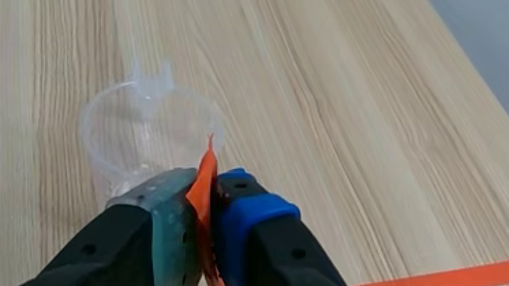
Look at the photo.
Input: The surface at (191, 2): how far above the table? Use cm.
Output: ~0.0 centimetres
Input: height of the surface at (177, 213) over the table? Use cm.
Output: ~26.3 centimetres
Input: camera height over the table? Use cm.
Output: ~35.8 centimetres
